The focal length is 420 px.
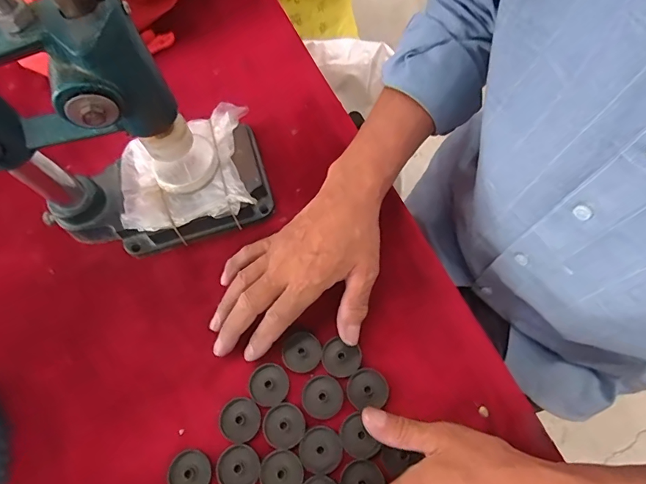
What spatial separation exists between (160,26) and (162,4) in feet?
0.125

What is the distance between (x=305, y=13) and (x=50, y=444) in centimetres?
109.2

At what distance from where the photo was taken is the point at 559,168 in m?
0.273

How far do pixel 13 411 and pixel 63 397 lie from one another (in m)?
0.039

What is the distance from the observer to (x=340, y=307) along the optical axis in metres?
0.344

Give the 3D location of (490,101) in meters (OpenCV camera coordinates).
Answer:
(0.128, -0.108, 0.318)

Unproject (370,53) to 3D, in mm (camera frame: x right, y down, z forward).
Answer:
(81, -323, 713)

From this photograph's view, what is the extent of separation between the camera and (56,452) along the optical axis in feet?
1.078

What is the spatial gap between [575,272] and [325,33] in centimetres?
112.0

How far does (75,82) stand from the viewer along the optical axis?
24.6cm

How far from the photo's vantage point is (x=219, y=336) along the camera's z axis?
349 mm

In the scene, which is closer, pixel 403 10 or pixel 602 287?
pixel 602 287

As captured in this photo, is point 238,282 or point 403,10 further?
point 403,10

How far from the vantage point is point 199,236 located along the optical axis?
396 mm

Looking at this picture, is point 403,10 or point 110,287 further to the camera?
point 403,10

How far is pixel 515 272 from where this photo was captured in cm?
36.5

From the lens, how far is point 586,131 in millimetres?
246

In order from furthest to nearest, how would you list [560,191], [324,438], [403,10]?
[403,10]
[324,438]
[560,191]

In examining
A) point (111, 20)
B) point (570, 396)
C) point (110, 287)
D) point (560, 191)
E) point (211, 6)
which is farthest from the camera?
point (211, 6)

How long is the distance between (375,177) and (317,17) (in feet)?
3.154

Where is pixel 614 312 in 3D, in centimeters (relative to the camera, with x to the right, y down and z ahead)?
(20.3, 4.9, 28.8)

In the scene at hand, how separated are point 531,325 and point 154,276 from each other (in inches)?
14.14

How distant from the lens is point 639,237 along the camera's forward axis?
250 mm
